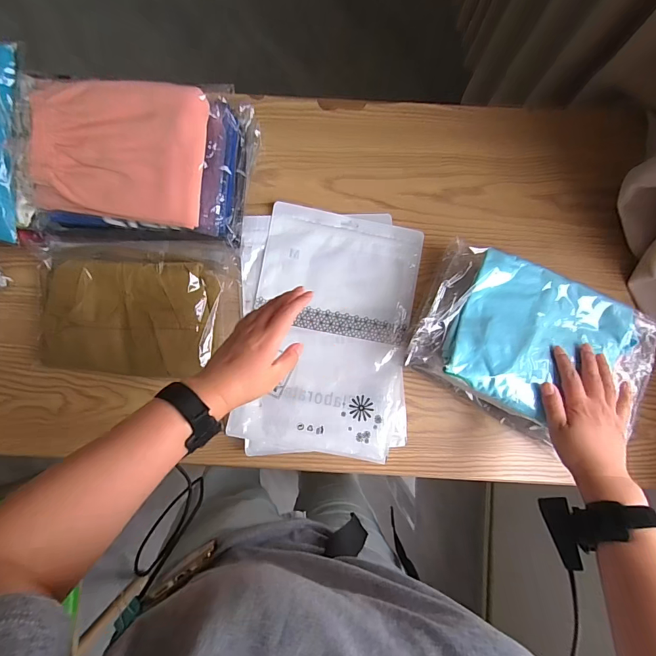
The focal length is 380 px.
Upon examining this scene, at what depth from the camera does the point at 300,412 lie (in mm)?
556

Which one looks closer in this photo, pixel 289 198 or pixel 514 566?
pixel 289 198

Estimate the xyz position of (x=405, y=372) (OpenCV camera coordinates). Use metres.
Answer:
(0.117, 0.068, 0.573)

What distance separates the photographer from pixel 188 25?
146.0 cm

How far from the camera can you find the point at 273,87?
145.6 cm

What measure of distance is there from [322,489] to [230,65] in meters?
1.536

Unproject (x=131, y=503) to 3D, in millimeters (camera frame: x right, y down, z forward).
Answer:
(-158, 142, 304)

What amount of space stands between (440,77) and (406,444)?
1.239 m

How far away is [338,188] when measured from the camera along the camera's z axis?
0.617 meters

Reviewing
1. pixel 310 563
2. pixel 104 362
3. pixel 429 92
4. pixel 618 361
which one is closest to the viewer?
pixel 310 563

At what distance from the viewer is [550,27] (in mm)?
737

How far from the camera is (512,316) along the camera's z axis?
485 millimetres

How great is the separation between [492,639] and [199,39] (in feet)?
6.174

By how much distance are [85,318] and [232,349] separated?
30.3 centimetres

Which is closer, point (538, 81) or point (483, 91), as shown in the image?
point (538, 81)

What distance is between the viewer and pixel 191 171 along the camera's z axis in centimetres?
46.8

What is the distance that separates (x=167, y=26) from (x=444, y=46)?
1.063m

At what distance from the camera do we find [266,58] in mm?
1420

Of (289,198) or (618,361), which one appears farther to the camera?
(289,198)

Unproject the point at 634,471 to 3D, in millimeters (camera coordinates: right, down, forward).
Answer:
(478, 224, 594)

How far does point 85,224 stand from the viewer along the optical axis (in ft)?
1.717

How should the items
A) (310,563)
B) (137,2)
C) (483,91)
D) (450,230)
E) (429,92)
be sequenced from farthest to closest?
(137,2)
(429,92)
(483,91)
(450,230)
(310,563)

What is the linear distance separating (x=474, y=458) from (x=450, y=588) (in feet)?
3.236
